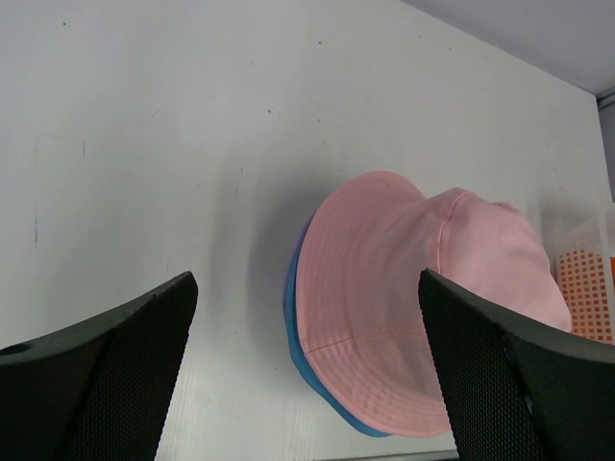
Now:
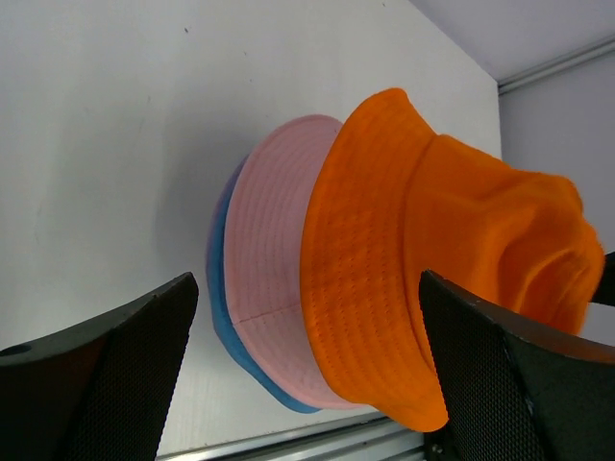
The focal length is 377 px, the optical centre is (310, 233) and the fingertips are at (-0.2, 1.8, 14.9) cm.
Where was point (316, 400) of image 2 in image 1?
[383, 425]
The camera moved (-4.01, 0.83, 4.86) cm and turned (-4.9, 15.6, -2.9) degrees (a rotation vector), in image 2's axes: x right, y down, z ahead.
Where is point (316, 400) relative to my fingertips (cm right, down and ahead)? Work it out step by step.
Match in image 1: (383, 425)
Lens distortion: small
Corrected for the turn = (383, 425) rotated by (4.9, -15.6, 2.9) degrees = (270, 385)
Parallax in x = 270 - 316 = -46 px
Pixels from centre = 270 - 310 = -40 px
Depth = (focal length * move right - pixels from centre * move ahead) / parallax = (377 * (-4.01) - (-40) * 4.86) / (-46) = (-1511.77 - (-194.4)) / (-46) = -1317.37 / (-46) = 28.6 cm
Right of the camera ≈ 0.4 cm
Down from the camera ≈ 12.9 cm
From the fingertips = (right, down, depth) - fingertips = (0.4, 12.9, 28.6) - (-0.2, 1.8, 14.9) = (0.6, 11.1, 13.7) cm
Between the fingers? no
